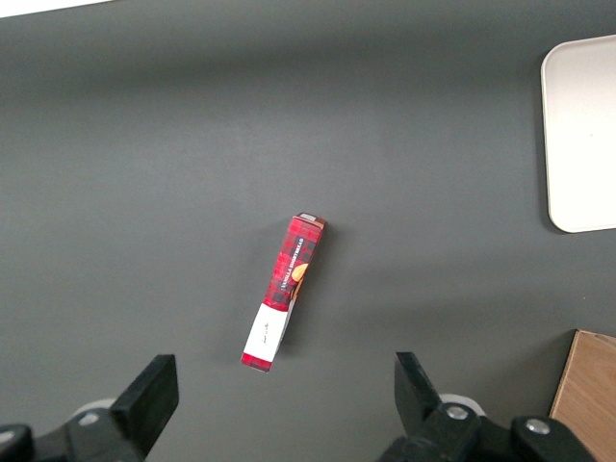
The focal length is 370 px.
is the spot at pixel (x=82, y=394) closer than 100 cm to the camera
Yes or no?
yes

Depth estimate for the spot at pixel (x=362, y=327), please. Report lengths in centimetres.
approximately 58 cm

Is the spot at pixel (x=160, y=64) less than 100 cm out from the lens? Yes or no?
yes

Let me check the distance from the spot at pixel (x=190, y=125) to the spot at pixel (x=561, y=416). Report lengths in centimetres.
approximately 71 cm

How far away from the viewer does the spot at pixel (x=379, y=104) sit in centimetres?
approximately 54 cm

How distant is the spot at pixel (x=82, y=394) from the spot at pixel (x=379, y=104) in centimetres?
approximately 67 cm

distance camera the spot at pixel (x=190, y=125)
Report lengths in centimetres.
approximately 56 cm

